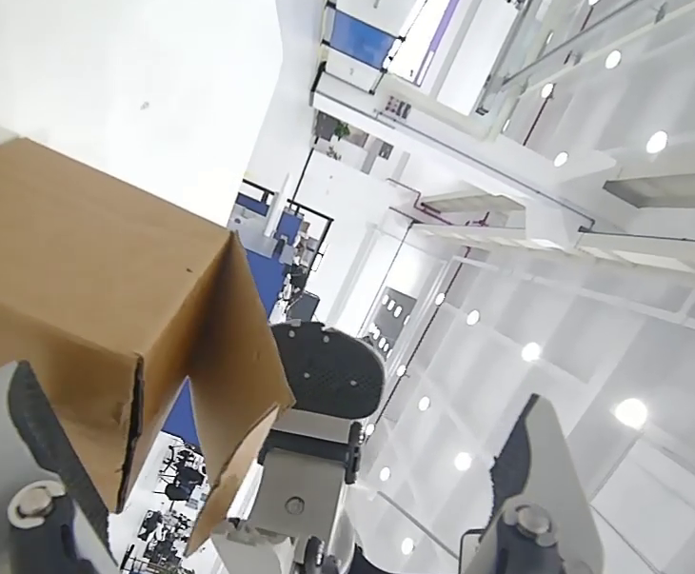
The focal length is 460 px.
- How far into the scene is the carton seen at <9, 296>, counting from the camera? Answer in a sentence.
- It's about 0.3 feet away.
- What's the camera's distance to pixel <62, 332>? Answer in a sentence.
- The camera is 0.3 feet from pixel <62, 332>.
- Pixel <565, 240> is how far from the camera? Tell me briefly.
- 28.1 feet from the camera.
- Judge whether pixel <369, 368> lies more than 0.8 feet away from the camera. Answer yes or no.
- No
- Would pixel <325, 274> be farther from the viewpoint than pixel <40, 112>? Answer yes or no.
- Yes
